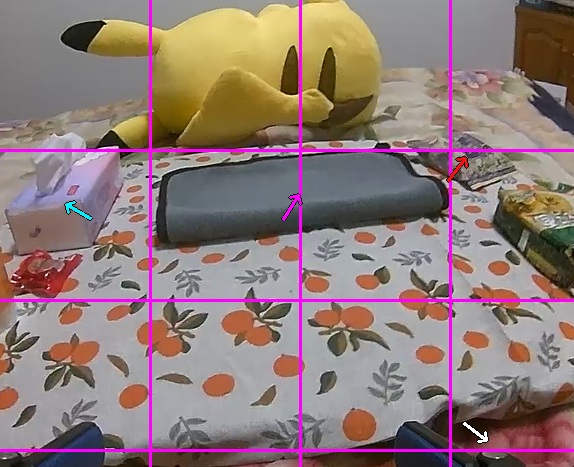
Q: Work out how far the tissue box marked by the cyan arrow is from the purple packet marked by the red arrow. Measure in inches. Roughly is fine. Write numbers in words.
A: nineteen inches
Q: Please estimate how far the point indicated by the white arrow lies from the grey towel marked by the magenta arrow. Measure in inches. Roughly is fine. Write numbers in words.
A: twelve inches
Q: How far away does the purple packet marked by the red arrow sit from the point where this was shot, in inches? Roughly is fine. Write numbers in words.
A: twenty-two inches
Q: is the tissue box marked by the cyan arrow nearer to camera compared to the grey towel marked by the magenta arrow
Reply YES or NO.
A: YES
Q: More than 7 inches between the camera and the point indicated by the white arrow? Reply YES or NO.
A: YES
